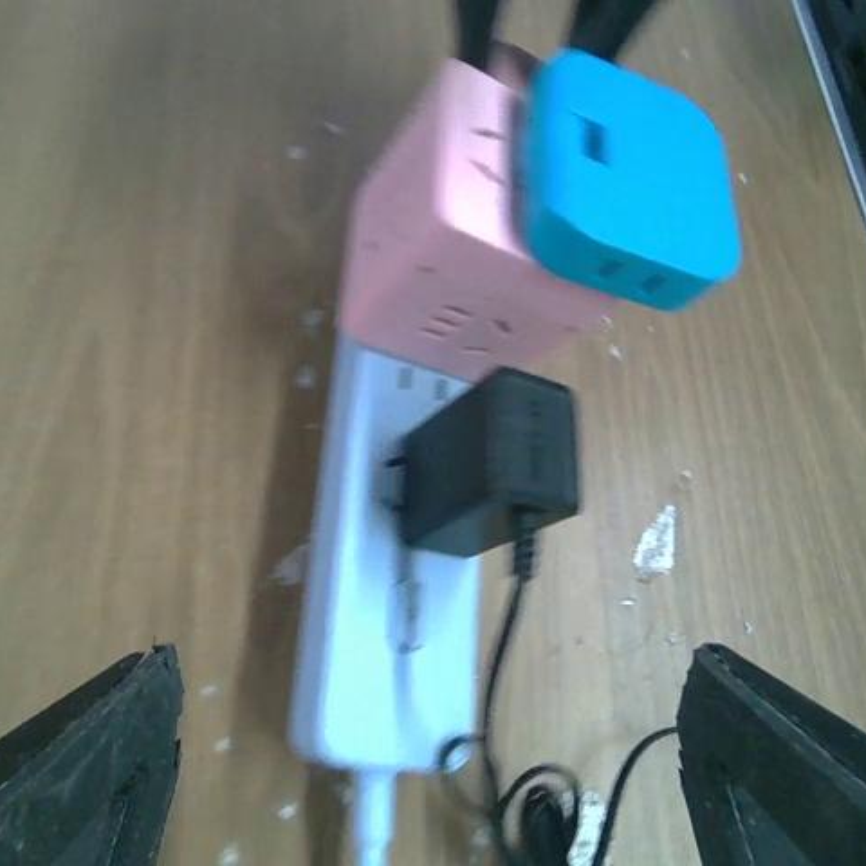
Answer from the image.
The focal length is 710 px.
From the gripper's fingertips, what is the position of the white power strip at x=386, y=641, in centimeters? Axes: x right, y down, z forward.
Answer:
(-1.0, 1.8, 8.7)
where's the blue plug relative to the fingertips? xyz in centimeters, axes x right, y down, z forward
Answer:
(4.8, -9.1, 7.2)
